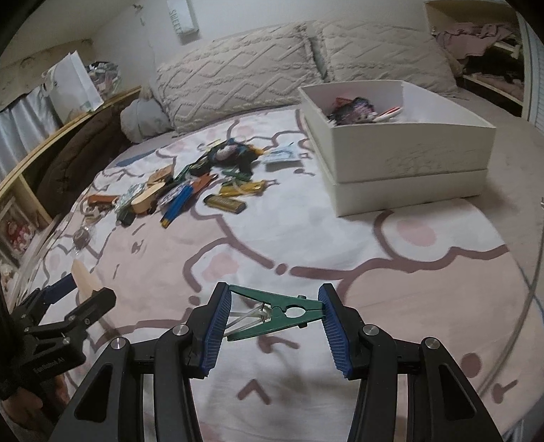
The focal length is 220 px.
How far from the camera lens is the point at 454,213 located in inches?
8.23

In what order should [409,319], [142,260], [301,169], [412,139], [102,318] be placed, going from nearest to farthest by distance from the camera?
[409,319], [412,139], [102,318], [142,260], [301,169]

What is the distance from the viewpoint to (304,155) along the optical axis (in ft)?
1.312

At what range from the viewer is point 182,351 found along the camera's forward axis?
63 mm

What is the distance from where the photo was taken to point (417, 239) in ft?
0.659

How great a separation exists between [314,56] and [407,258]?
90.3 cm

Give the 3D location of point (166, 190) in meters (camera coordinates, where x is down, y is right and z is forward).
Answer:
(-0.063, -0.213, 0.405)

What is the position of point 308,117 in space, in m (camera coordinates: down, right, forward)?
(-0.186, 0.065, 0.357)

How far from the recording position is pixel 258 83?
0.742 metres

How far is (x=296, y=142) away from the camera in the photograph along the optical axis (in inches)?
17.96

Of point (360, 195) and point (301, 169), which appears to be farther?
point (301, 169)

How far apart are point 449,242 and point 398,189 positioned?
0.092 meters

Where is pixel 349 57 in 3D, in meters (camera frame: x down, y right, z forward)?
(-0.663, 0.304, 0.657)

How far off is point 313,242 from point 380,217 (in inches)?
3.55

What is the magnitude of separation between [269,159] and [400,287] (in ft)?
0.998

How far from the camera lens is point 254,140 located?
50.0 cm

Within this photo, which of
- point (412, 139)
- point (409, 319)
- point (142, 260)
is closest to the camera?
point (409, 319)

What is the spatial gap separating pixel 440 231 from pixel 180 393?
27.3 centimetres

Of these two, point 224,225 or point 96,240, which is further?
point 96,240

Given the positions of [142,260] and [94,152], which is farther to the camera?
[94,152]

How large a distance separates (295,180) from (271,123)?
26.1 cm

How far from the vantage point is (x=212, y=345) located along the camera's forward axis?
0.072m

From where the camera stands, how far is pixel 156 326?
19.4cm
